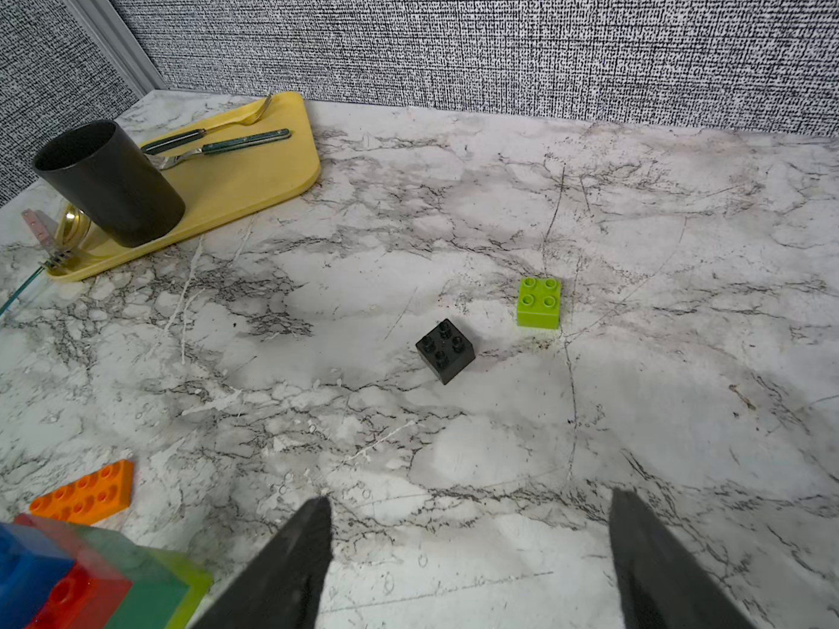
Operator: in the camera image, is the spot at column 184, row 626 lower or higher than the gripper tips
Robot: lower
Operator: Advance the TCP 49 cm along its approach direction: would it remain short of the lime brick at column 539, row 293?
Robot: no
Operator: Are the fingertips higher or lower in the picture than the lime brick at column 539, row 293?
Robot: lower
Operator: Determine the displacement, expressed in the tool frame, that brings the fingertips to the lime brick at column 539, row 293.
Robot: 5.4 cm to the right, then 5.2 cm down, then 21.9 cm forward
